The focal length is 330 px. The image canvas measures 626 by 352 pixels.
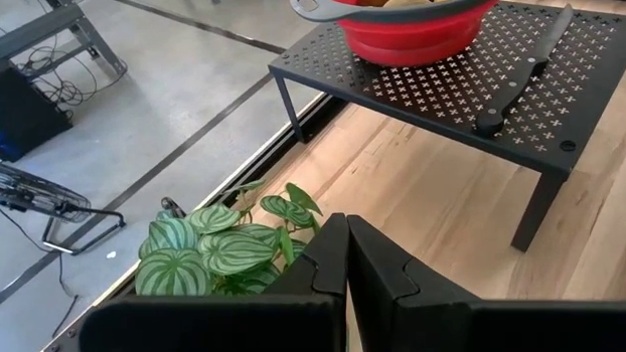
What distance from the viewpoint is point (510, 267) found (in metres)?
0.322

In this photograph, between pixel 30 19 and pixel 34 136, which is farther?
pixel 30 19

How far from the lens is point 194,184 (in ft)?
5.641

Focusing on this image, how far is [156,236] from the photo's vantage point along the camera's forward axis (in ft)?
0.886

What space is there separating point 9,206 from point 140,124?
3.190ft

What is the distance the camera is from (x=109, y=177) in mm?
1923

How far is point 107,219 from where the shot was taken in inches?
66.11

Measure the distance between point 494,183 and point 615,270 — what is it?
5.22 inches

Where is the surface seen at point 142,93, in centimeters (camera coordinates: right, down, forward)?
(-129.5, -63.0, 246.6)

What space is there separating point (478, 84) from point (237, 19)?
9.930 feet

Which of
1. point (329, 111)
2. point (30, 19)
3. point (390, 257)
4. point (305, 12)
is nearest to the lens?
point (390, 257)

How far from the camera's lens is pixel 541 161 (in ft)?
0.771

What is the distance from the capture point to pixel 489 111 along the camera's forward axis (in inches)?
10.21

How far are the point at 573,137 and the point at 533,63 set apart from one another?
0.083 m

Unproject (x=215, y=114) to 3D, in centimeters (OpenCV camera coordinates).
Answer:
(-62.1, -39.5, 208.4)

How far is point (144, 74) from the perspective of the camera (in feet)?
8.668

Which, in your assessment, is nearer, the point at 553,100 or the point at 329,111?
the point at 553,100

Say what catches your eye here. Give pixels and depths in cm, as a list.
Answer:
- black-handled knife (523,68): 28.6 cm
